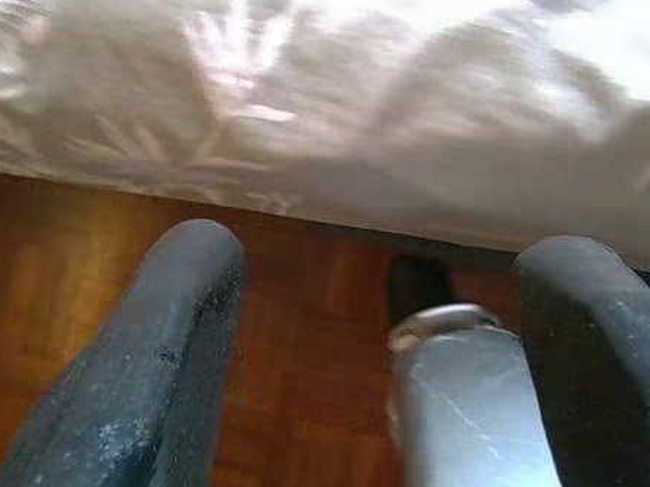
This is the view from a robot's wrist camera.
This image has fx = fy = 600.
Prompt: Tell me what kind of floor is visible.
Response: It is a reddish-brown wooden parquet floor.

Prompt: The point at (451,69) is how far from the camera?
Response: ~9.1 in

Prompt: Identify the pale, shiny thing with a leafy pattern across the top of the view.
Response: It is a piece of fabric, possibly a bedspread or other cover.

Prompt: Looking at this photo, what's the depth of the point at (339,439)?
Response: ~27.7 in

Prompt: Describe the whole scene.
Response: Two dark grey gripper fingers reach in from the bottom of the view, with a silvery cylindrical object beside the right one. Pale, shiny fabric with a leafy pattern stretches across the top. Below it is a reddish-brown parquet floor.

